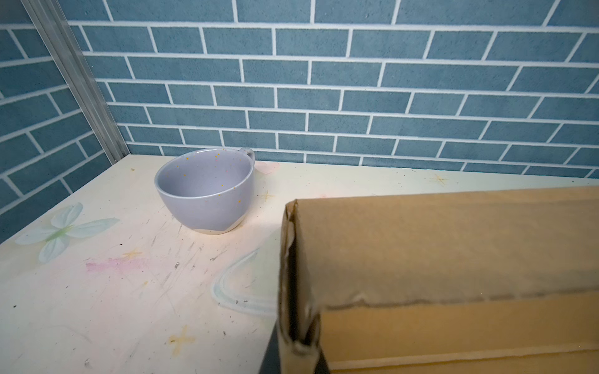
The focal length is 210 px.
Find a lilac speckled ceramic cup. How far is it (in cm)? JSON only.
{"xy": [204, 182], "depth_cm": 33.6}
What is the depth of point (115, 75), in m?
0.416
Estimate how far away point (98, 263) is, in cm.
24.8
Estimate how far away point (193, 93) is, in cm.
42.1
